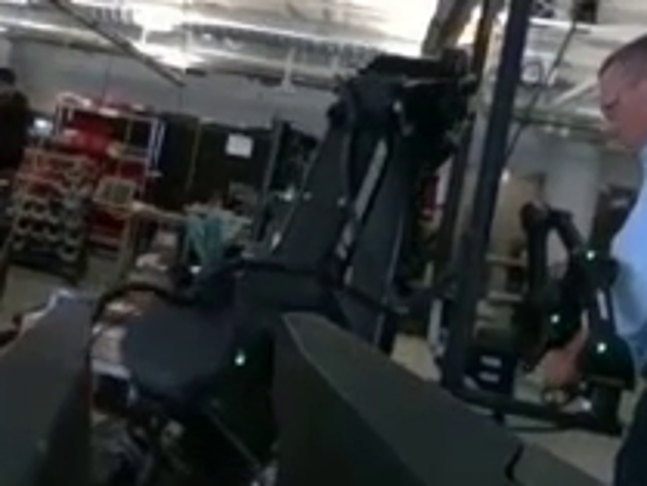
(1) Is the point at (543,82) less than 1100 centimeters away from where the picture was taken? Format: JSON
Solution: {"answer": true}
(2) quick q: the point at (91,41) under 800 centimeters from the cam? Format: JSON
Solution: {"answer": true}
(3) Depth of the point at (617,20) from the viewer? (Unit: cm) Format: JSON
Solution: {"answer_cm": 519}
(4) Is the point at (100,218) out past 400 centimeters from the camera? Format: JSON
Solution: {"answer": true}
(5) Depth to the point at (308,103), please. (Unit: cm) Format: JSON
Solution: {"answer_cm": 543}
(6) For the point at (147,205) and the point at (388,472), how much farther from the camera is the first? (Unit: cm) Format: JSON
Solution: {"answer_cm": 521}
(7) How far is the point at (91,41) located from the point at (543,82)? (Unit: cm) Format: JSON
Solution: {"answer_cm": 235}
